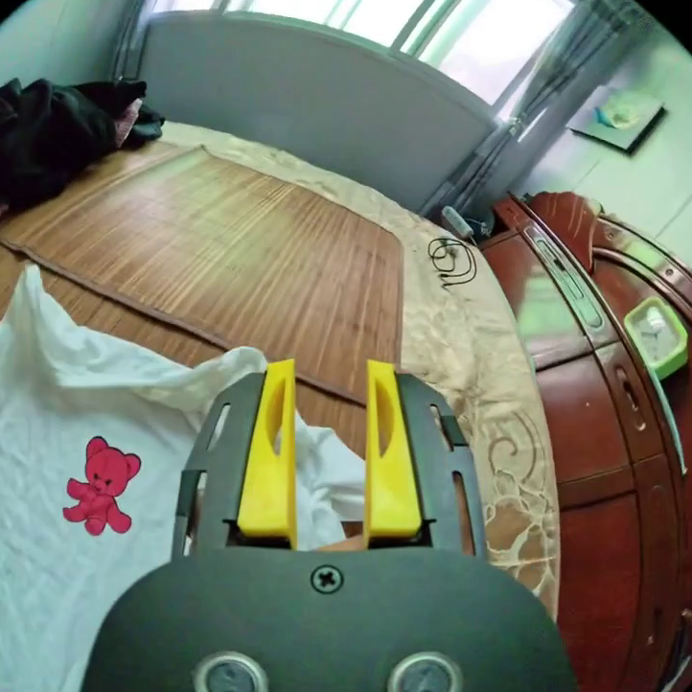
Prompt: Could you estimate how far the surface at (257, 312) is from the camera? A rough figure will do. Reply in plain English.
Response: In this image, the depth of the surface at (257, 312) is roughly 40 centimetres.

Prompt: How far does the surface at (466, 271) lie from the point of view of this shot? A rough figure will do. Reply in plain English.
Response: The surface at (466, 271) lies at roughly 89 centimetres from the camera.

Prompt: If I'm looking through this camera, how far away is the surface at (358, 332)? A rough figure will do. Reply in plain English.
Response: The z-distance from the camera to the surface at (358, 332) is 47 centimetres.

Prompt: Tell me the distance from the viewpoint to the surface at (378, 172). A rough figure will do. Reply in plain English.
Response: Measured from the camera, the surface at (378, 172) is 159 centimetres away.

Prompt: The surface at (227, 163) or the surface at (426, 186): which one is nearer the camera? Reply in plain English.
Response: Of the two, the surface at (227, 163) and the surface at (426, 186), the one nearest the camera is the surface at (227, 163).

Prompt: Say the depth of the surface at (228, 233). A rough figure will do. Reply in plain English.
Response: In camera coordinates, the surface at (228, 233) has a depth of 50 centimetres.

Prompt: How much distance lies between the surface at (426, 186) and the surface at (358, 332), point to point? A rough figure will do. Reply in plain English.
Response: From the surface at (426, 186) to the surface at (358, 332) it is 166 centimetres.

